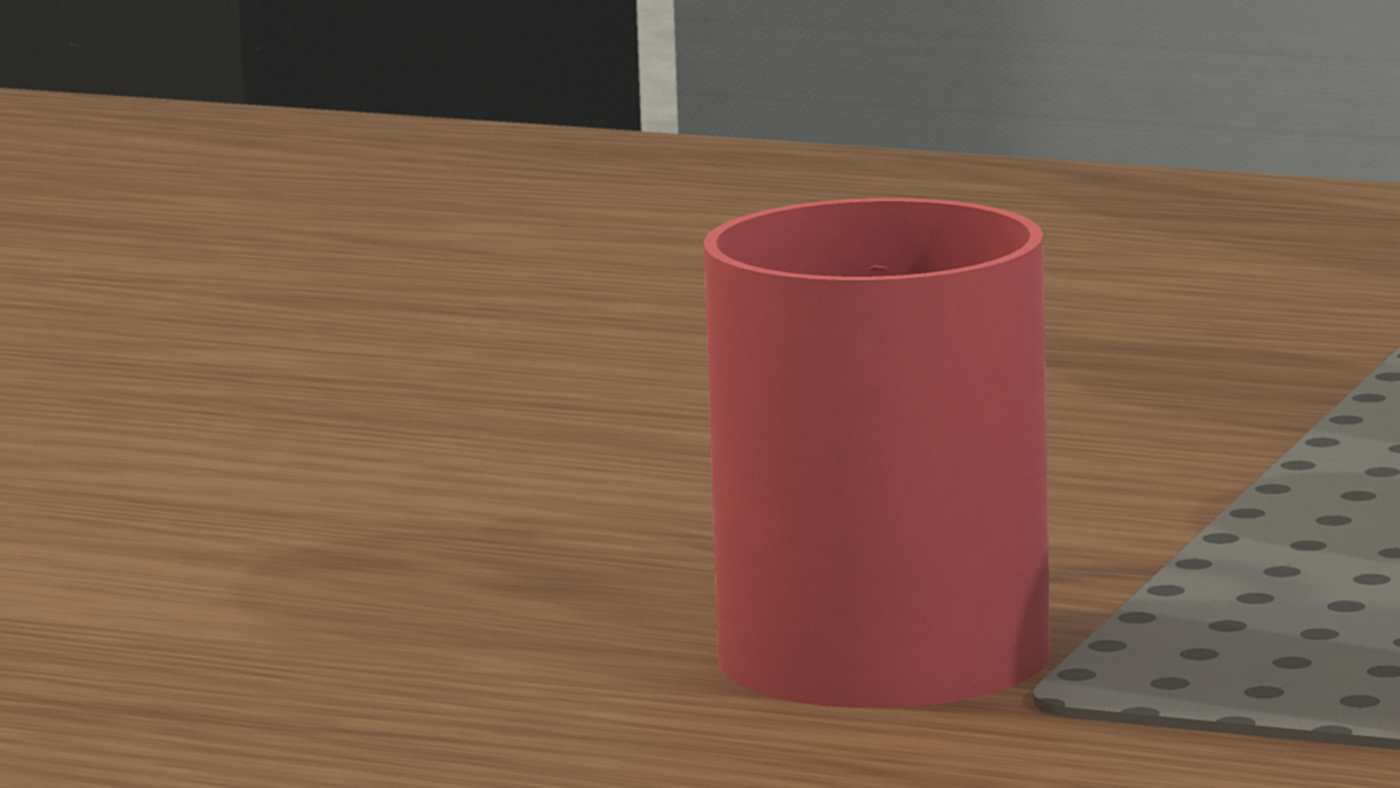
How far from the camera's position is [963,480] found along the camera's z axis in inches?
54.60

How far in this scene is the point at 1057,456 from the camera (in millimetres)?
1605

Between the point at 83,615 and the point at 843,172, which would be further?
the point at 843,172

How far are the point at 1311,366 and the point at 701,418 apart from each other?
0.18 meters

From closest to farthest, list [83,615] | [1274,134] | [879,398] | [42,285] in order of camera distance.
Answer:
[879,398] → [83,615] → [42,285] → [1274,134]

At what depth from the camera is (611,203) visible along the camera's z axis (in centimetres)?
191.6

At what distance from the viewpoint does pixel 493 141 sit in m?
2.01

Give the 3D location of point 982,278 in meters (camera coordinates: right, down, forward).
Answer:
(0.068, -0.028, 1.377)

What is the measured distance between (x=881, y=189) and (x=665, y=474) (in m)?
0.34

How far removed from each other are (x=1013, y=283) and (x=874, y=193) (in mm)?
533

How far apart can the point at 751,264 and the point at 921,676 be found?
0.381 feet

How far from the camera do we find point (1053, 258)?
182.4 cm

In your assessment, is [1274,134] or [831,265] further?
[1274,134]

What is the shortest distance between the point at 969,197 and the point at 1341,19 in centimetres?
130.0

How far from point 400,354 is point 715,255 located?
0.35m

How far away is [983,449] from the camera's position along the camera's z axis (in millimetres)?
1388

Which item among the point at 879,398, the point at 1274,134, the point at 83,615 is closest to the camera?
the point at 879,398

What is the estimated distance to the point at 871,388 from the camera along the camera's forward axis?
1376 mm

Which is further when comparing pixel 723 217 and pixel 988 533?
pixel 723 217

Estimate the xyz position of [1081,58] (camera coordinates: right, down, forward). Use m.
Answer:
(0.216, -0.190, 3.242)

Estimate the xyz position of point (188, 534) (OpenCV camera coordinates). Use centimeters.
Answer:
(-13.9, 3.8, 155.9)

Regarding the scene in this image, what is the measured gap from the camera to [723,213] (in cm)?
189.7

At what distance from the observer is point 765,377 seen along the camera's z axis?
1.39 metres
